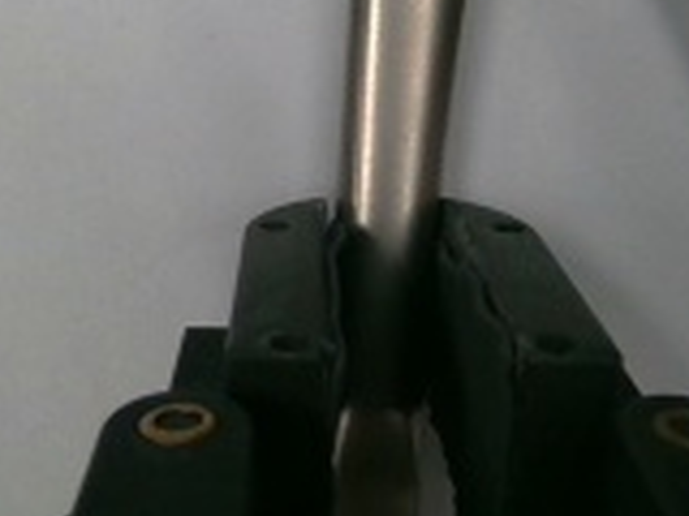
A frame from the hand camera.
**Need to know if the knife located at <411, 15> is further from the camera than the point at <480, 75>.**
no

**Need to know if the point at <325, 432> is further from the camera than the point at <536, 58>.**
no

**The point at <178, 225> is how far from the camera?**
Roughly 10.7 cm from the viewpoint.

**In this image, is the point at <643, 53> over 4.8 cm away from the camera?**
yes

**Tell me the distance between the camera and the point at <127, 66>.**
The point at <127, 66> sits about 10.6 cm away.

**What's the distance from my viewpoint to the point at <437, 333>?**
It's 8.9 cm away.

**Estimate the distance that separates the point at <325, 432> and the knife located at <411, 15>.**
approx 3.9 cm

**How far do you reckon the point at <437, 333> is from the point at <127, 66>?**
~4.7 cm

